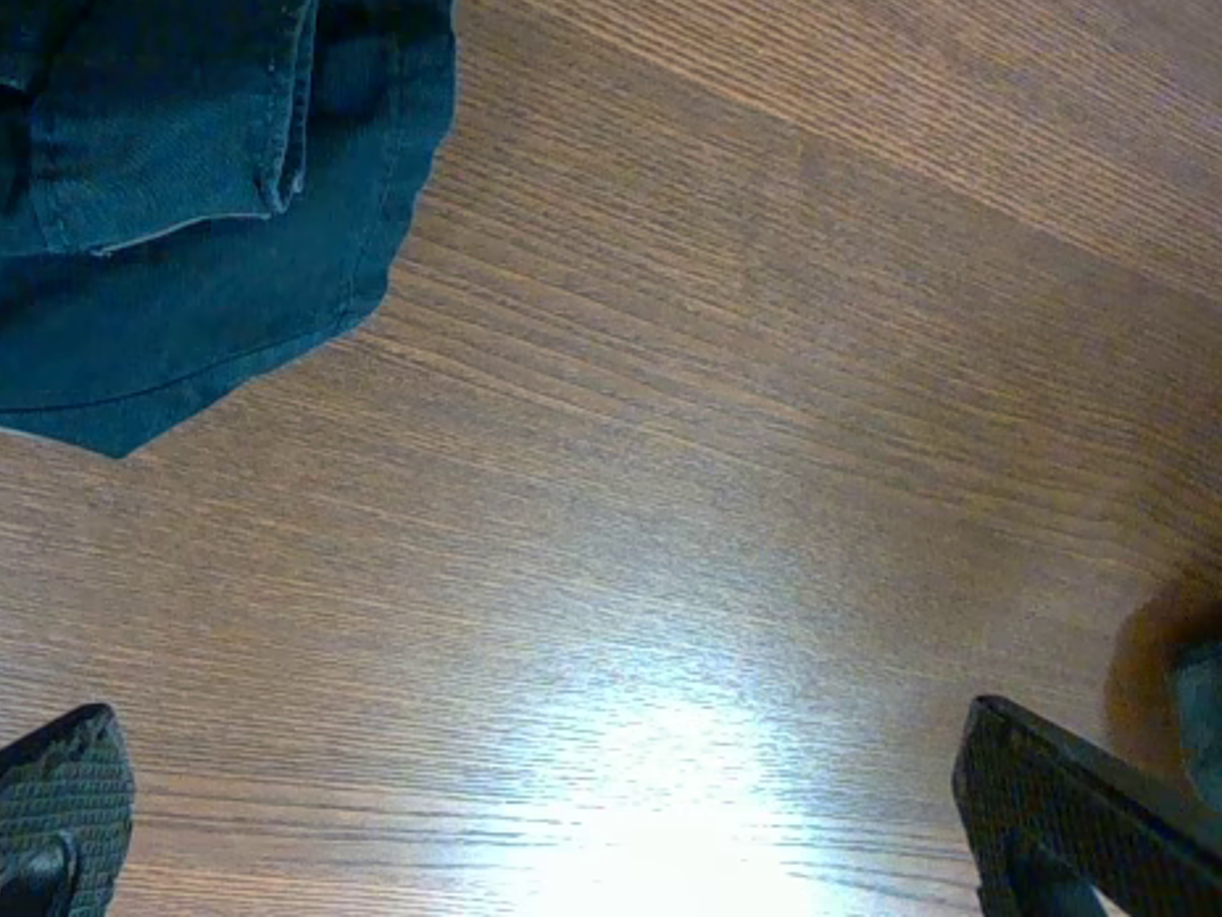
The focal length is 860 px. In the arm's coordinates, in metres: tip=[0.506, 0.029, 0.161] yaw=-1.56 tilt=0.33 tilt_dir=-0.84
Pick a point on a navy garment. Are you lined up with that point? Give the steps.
Navy garment: at (77, 167)
Where the gripper would land: (406, 428)
Gap right in the picture ≈ -0.055 m
Gap up in the picture ≈ 0.066 m
Picture right, in the arm's axes = (cos(yaw), sin(yaw)) = (cos(-1.56), sin(-1.56)) = (0.011, -1.000)
Picture up, in the arm's axes = (-sin(yaw), cos(yaw)) = (1.000, 0.011)
Move = gap right × picture right + gap up × picture up = -0.055 × (0.011, -1.000) + 0.066 × (1.000, 0.011) = (0.065, 0.056) m
Target = tip + move = (0.506, 0.029) + (0.065, 0.056) = (0.571, 0.085) m
Distance to move = √(0.065² + 0.056²) = 0.086 m
Lined up (within 0.02 m)? 0.086 ≥ 0.02, so no
